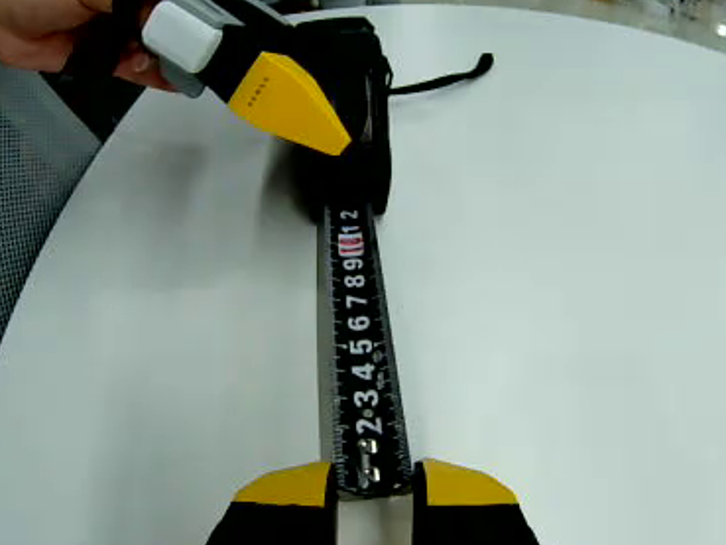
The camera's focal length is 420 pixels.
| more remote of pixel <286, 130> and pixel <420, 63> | pixel <420, 63> |
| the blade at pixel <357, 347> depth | 0.14 metres |
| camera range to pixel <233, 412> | 0.15 metres |
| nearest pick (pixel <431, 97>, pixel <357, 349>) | pixel <357, 349> |
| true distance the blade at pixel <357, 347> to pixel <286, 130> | 0.09 metres |
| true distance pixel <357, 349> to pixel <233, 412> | 0.06 metres |
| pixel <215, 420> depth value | 0.15 metres |
